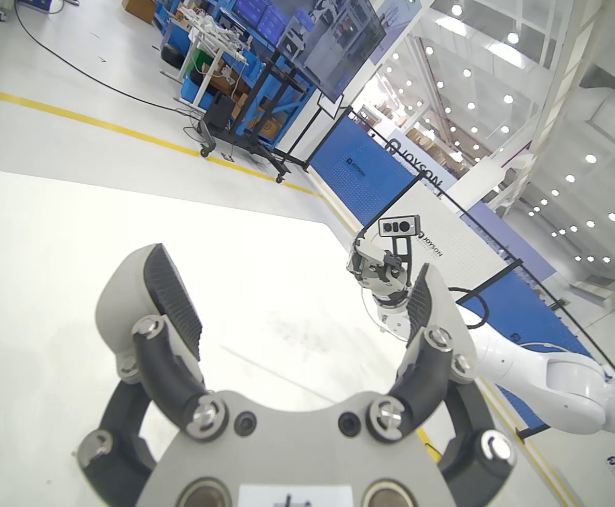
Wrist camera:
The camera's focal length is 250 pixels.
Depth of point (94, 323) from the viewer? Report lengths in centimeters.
25.8 cm

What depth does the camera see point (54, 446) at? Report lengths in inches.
7.0 in

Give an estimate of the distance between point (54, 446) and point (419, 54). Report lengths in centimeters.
717.3 cm

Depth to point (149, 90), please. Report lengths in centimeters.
231.6 cm

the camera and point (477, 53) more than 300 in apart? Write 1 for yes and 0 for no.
0

